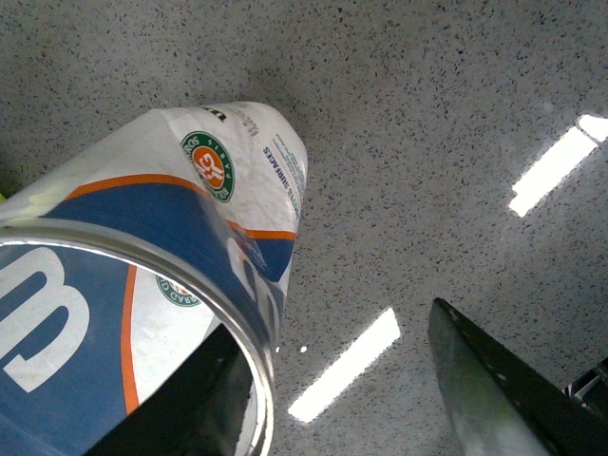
### Which lies at the greater depth: the spot at pixel (x=286, y=254) or the spot at pixel (x=66, y=81)?
The spot at pixel (x=66, y=81)

### From where this photo was taken, how far away is the spot at pixel (x=363, y=46)? (in meters) Round it.
0.24 meters

### How far away does the spot at pixel (x=282, y=96) sit from the point where this was shot? (in meters) Round it.
0.25 meters

### How far into the scene is the spot at pixel (x=553, y=360), counting from the camera? (in meters) Round it.
0.30 meters

### Quick check: how far is the spot at pixel (x=553, y=360) from the spot at pixel (x=282, y=96)? (in meters) Round it.
0.29 meters

### the depth at the spot at pixel (x=307, y=422)? (in meters) Round it.
0.34 meters

### camera to the spot at pixel (x=109, y=245) distance pls
(in meters) Round it.
0.07 meters

